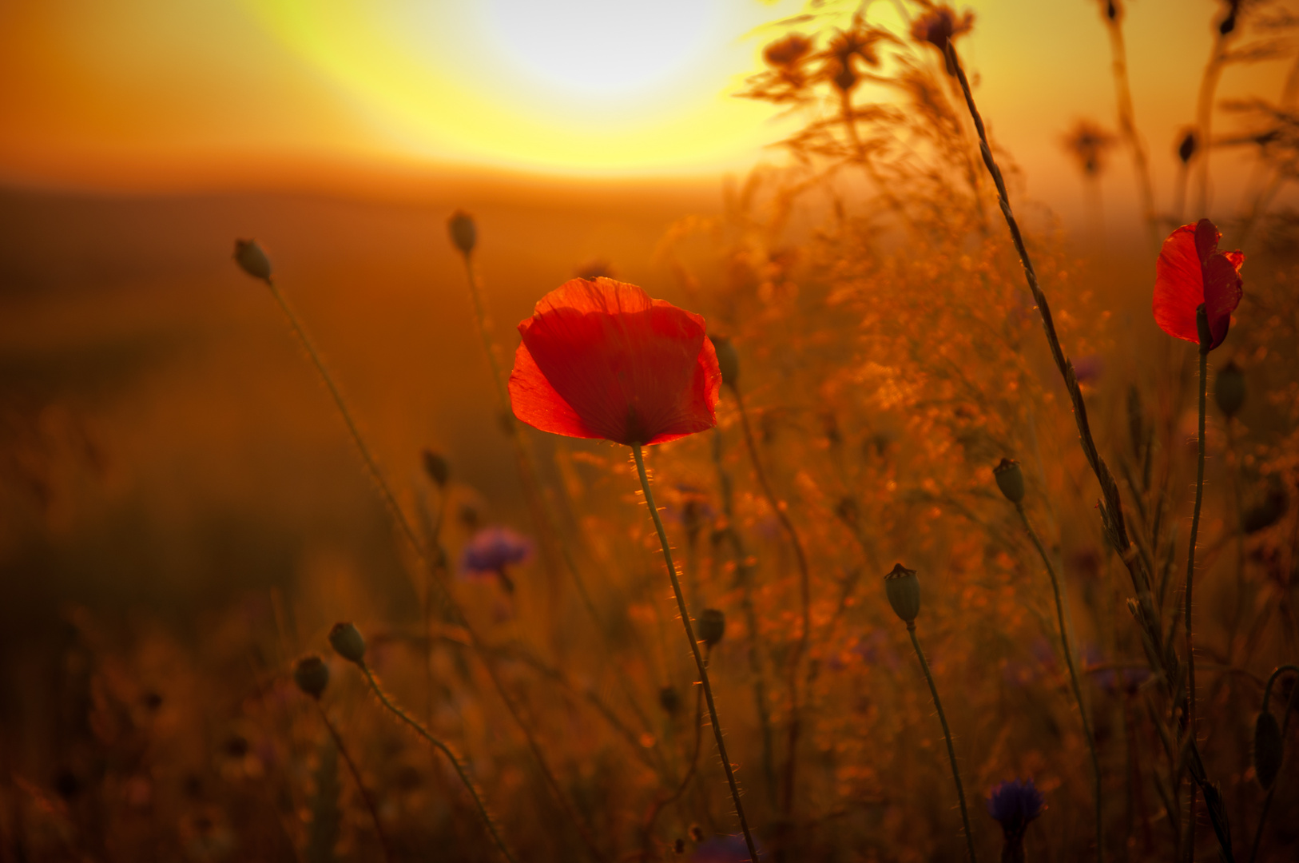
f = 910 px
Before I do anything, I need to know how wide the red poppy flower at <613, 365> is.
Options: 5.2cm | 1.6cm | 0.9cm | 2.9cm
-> 5.2cm
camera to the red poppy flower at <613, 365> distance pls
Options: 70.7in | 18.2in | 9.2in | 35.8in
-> 9.2in
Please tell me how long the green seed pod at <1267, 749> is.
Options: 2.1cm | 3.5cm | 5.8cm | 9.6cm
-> 2.1cm
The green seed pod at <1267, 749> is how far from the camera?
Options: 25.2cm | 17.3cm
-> 25.2cm
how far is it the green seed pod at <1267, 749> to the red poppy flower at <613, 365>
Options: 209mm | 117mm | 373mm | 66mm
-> 209mm
